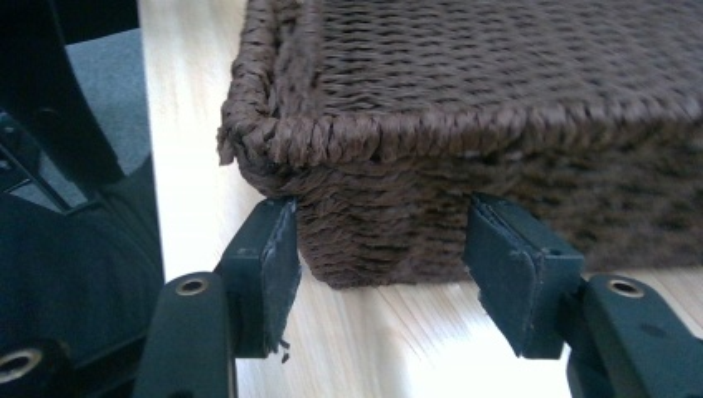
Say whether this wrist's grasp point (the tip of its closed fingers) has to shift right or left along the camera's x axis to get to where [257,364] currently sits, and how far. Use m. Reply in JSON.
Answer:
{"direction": "left", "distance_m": 0.052}

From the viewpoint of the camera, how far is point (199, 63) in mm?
282

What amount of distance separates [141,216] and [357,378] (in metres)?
0.252

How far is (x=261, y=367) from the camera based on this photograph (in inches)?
6.57

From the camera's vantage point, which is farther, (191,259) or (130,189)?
(130,189)

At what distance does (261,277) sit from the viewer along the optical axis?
0.246 feet

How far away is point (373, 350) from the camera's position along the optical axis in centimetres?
16.7

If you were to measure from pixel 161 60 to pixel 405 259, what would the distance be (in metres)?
0.254

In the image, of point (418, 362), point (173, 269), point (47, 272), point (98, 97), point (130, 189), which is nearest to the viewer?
point (418, 362)

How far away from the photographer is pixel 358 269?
0.174 m

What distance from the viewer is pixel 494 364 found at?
160 millimetres

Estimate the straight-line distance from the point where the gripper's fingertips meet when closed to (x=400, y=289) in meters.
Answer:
0.080

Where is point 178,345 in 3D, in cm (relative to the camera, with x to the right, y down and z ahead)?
(-2.8, 2.4, 5.8)

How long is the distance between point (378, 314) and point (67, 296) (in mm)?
223

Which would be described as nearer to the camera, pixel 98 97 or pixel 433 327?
pixel 433 327

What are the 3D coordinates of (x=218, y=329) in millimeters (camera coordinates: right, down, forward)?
(-22, 22, 60)

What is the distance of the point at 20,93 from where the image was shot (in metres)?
0.345

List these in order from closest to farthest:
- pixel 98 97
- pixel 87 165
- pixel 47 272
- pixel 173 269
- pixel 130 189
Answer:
pixel 173 269 → pixel 47 272 → pixel 130 189 → pixel 87 165 → pixel 98 97

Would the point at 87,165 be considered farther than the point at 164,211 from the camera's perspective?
Yes

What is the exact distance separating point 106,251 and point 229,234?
16.0 cm

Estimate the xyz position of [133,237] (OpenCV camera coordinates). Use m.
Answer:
(-0.187, 0.034, 0.308)

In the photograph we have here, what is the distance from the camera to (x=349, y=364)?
0.165m

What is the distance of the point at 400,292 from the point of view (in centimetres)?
18.0

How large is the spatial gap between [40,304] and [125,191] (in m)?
0.126

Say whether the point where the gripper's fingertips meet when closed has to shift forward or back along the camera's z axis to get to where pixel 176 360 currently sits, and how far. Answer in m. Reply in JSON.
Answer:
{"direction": "back", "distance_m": 0.058}

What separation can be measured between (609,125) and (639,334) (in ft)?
0.238

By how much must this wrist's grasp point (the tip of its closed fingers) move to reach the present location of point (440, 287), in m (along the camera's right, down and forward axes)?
(0.036, 0.038, 0.067)
